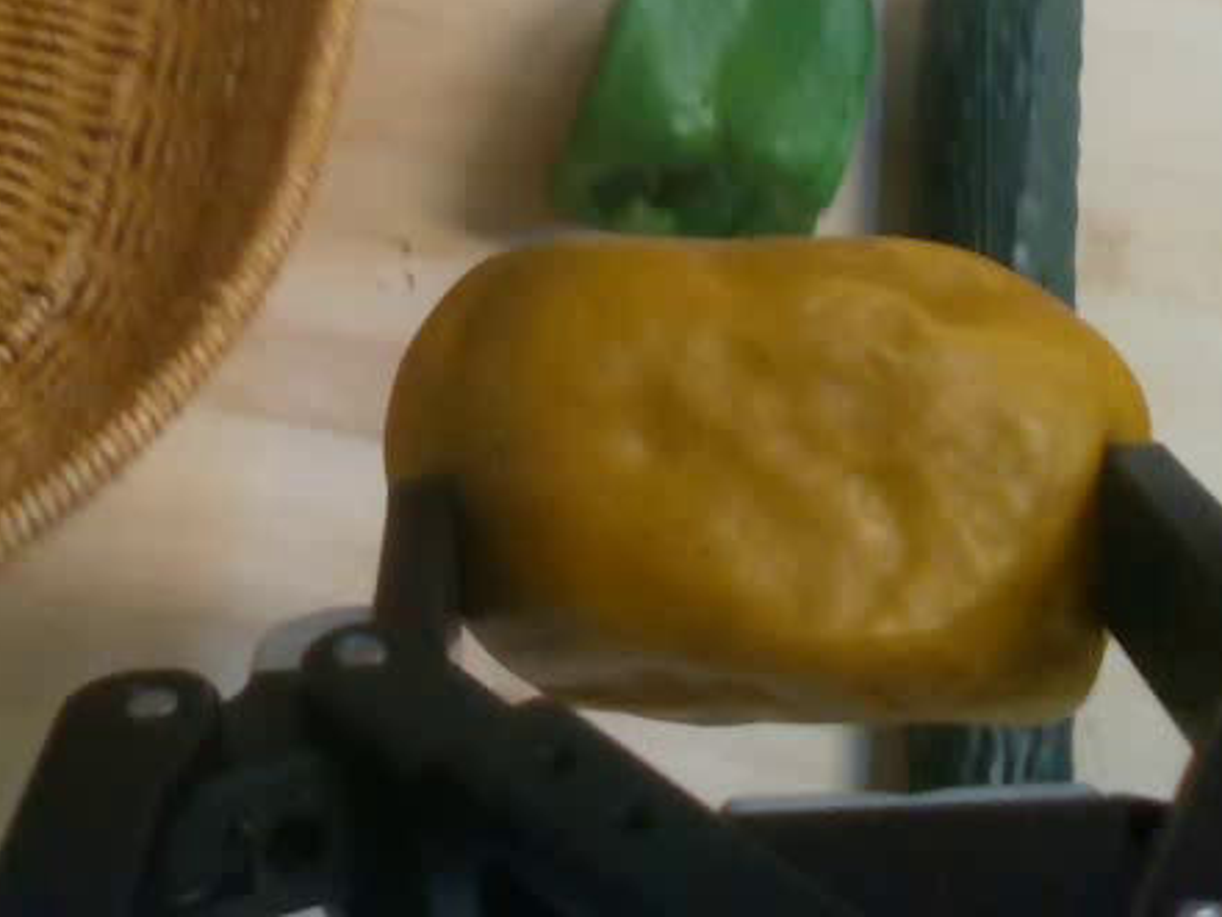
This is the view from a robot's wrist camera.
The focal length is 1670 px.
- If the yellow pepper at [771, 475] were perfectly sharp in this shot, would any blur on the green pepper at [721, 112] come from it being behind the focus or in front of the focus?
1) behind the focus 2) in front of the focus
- 1
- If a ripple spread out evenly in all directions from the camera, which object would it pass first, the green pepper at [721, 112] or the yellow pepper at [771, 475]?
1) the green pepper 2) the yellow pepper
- 2
